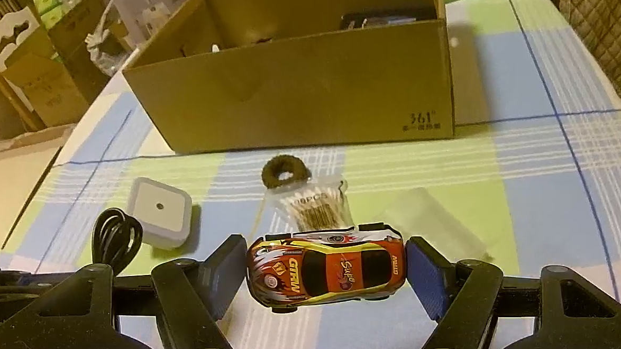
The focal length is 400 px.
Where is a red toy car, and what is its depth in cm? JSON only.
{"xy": [293, 269], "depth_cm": 12.4}
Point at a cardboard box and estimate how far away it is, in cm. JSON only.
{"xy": [320, 83], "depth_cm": 35.3}
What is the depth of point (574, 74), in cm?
39.5
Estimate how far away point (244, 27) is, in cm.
56.7
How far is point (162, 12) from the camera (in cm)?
64.6
